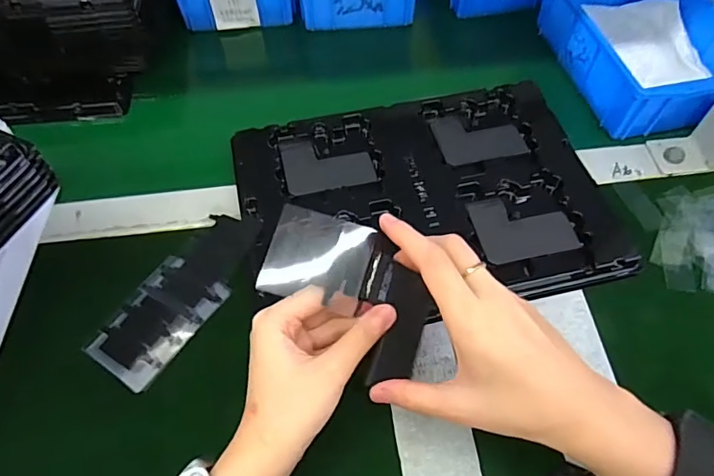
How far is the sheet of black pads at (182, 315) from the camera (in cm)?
40.2
